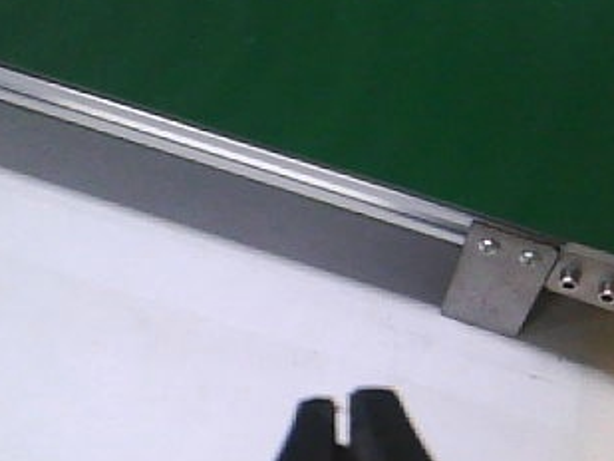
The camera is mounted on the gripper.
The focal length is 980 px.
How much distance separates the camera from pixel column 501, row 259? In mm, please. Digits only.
361

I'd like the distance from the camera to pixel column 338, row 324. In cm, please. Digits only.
40.3

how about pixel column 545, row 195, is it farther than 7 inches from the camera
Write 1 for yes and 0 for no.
1

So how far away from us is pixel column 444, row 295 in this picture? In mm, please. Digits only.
412

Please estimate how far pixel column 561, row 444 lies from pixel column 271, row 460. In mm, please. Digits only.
113

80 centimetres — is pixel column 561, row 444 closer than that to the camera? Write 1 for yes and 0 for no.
1

